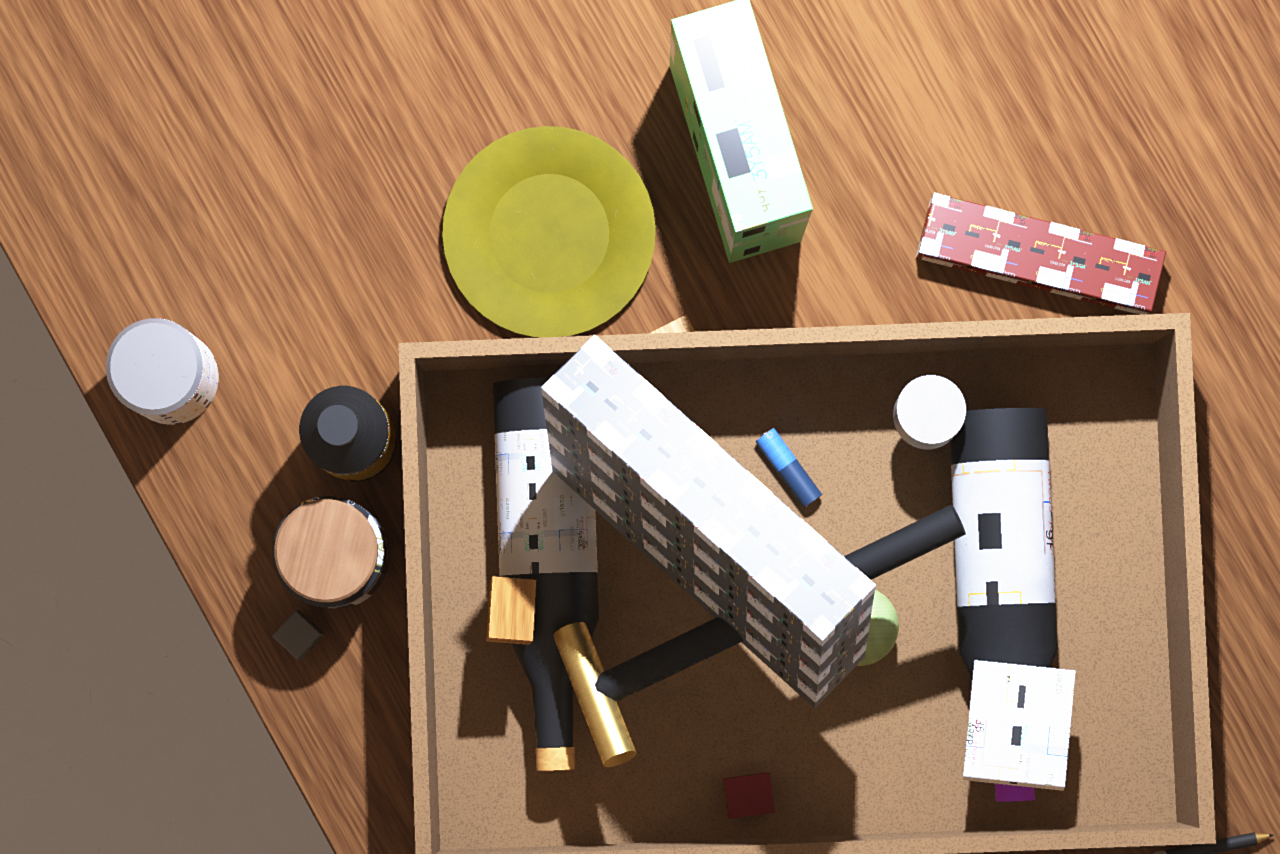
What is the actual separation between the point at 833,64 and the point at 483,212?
302 mm

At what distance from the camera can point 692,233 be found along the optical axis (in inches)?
113.31

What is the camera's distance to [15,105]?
9.468 ft

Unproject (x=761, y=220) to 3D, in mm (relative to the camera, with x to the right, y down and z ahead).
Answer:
(90, -152, 2677)

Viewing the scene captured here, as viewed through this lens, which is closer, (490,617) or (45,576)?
(490,617)

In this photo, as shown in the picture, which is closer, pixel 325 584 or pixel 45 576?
pixel 325 584

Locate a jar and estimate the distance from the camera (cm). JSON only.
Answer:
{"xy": [330, 552], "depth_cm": 276.3}

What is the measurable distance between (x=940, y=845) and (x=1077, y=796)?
6.64 inches

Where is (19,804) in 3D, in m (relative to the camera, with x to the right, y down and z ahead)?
(-0.615, 0.374, 3.603)

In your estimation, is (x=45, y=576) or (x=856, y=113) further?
(x=45, y=576)

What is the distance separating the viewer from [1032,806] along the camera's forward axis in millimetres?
2843

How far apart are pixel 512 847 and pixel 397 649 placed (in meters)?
0.179

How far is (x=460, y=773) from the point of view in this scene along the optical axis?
9.336 feet

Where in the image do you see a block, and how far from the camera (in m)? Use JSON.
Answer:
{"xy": [749, 795], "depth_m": 2.827}

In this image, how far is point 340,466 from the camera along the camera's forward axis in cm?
274.4

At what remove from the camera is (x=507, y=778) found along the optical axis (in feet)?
9.335

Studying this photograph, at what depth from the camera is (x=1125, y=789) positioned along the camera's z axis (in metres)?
2.844

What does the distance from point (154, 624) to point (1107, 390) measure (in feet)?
3.796

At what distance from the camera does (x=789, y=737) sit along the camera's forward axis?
2847 mm
